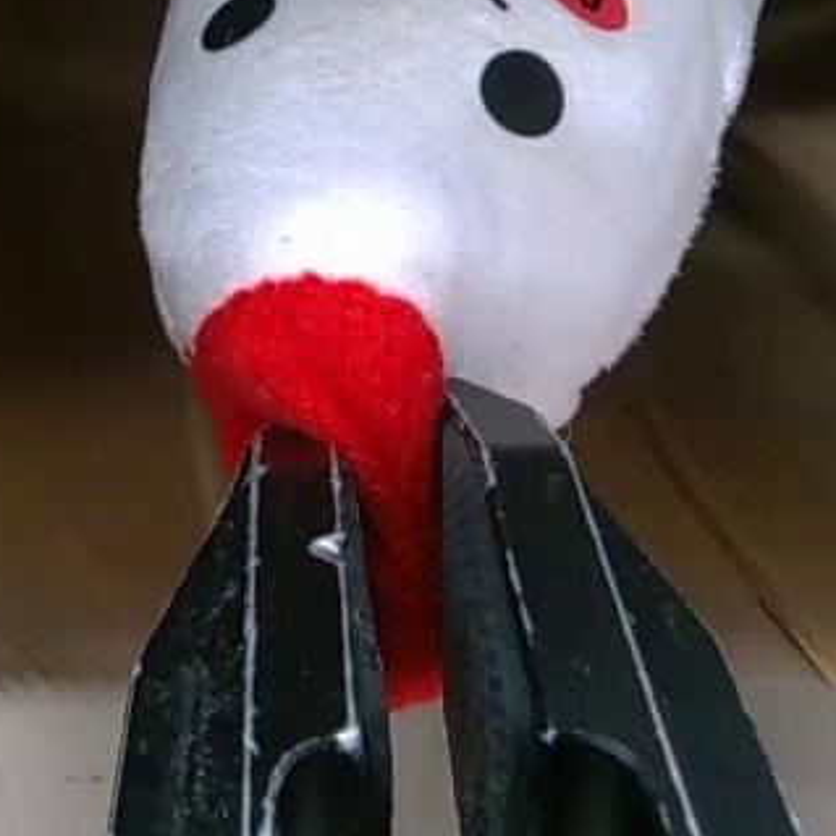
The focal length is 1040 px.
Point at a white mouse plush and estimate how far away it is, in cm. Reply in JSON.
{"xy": [449, 77], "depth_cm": 10.2}
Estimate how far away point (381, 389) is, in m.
0.083
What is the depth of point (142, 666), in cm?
6.7
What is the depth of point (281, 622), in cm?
6.6
